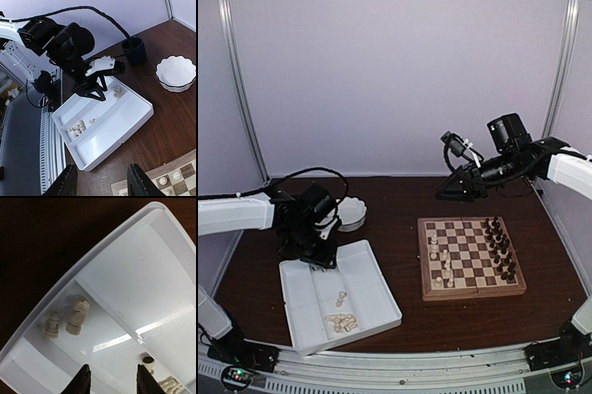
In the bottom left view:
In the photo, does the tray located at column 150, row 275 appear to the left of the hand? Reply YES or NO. NO.
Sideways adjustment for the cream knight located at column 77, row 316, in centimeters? Left 3.8 centimeters.
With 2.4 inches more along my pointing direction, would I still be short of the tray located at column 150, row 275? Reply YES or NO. YES.
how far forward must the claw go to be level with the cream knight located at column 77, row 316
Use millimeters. Around 53 millimeters.
